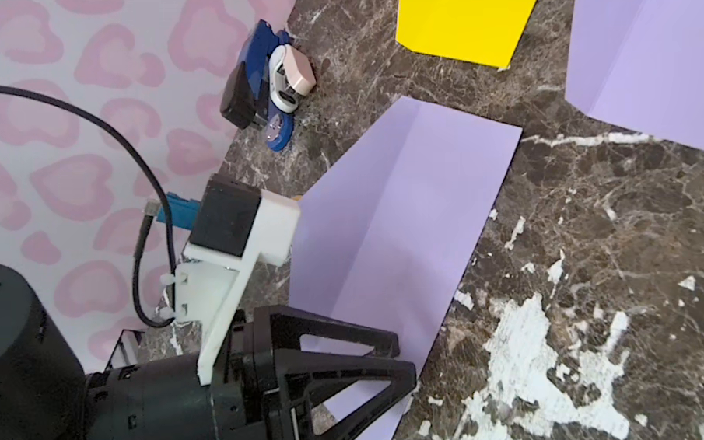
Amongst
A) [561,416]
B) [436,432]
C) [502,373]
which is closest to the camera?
[561,416]

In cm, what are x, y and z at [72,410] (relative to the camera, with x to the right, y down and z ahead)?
(-11.4, 7.6, 25.8)

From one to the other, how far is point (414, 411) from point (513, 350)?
0.08 meters

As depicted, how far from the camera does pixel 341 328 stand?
1.069 ft

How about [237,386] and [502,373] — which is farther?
[502,373]

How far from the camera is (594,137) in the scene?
27.3 centimetres

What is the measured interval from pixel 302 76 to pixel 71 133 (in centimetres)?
27.5

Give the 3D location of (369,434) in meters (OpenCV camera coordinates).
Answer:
(0.014, 0.131, 0.348)

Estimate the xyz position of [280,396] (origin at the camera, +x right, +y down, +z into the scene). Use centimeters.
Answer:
(-3.1, 8.0, 26.9)

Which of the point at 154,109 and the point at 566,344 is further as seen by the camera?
the point at 154,109

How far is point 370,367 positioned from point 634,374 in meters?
0.14

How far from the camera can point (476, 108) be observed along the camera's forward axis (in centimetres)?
35.5

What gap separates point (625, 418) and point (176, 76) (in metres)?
0.60

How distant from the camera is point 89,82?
2.093ft

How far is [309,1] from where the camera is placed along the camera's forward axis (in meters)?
0.61

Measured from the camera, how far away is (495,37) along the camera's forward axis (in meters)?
0.36

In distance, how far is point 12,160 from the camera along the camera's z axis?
2.088 ft

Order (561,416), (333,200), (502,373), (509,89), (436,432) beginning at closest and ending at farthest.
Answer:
(561,416) < (502,373) < (436,432) < (509,89) < (333,200)

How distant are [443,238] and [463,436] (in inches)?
4.61

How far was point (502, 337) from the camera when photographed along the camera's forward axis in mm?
285

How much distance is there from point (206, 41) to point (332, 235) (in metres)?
0.34

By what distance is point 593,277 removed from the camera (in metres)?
0.25

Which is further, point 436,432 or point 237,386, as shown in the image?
point 436,432
